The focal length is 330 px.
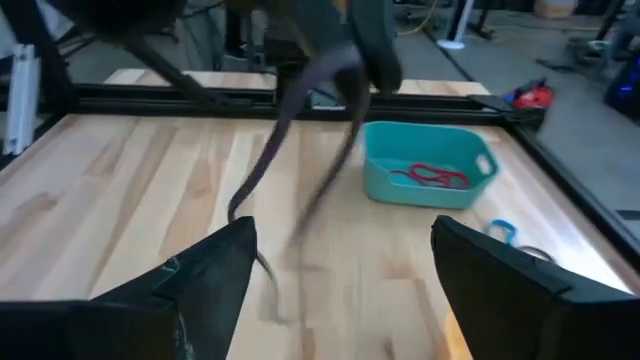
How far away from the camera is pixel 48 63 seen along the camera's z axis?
1.521 ft

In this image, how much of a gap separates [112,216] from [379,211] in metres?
0.299

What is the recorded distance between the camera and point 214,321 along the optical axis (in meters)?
0.073

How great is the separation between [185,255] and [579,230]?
1.492ft

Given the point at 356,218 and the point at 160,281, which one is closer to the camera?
the point at 160,281

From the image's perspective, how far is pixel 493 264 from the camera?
0.247ft

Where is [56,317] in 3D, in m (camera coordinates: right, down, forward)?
(-0.027, 0.015, 0.034)

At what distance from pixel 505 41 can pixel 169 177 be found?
170.46 inches

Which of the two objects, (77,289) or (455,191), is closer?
(77,289)

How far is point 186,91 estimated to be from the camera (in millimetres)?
503

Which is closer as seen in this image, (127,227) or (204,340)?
(204,340)

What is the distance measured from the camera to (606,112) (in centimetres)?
251.9

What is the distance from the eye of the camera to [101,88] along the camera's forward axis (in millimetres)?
539

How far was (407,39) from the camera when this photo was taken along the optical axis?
3.571 m

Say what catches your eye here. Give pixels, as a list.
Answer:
- dark band [267, 155]

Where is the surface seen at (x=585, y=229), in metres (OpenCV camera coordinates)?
(0.315, 0.062, 0.379)

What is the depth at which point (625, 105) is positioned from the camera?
98.05 inches

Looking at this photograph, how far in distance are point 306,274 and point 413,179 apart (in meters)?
0.201
